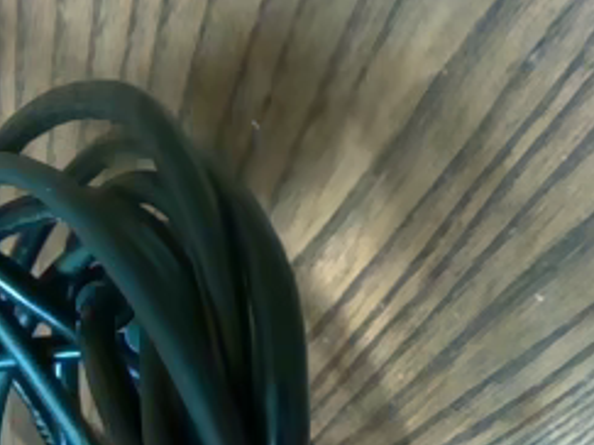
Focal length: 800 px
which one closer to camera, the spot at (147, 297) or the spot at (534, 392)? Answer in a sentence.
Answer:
I'd say the spot at (147, 297).
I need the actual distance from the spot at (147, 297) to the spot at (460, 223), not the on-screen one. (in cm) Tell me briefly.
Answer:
Around 6.3 centimeters.
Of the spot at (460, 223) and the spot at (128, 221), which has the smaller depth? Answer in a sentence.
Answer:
It looks like the spot at (128, 221) is nearer.
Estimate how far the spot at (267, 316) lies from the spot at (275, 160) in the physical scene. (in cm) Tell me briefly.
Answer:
Just about 6.0 centimeters.
